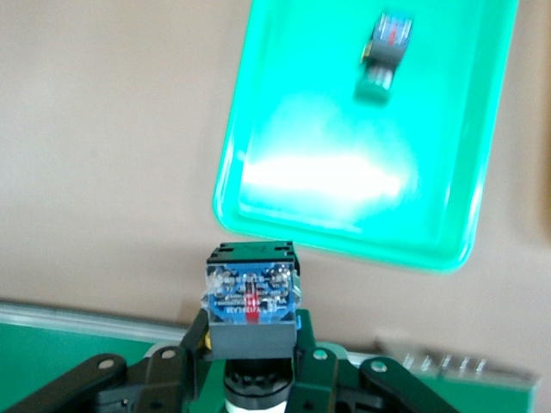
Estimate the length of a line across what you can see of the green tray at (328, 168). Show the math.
True size ≈ 25.2 cm
Opposite edges: (235, 91), (491, 138)
Size in the image = √((491 − 235)² + (138 − 91)²) = 260 px
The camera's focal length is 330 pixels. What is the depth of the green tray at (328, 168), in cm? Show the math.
Depth = focal length × true size ÷ size in the image = 330 × 25.2 ÷ 260 = 32.0 cm
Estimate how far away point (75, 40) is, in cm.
36.0
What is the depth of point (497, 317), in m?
0.334
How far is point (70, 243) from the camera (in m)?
0.353
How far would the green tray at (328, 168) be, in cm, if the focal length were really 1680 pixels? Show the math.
Depth = focal length × true size ÷ size in the image = 1680 × 25.2 ÷ 260 = 162.8 cm
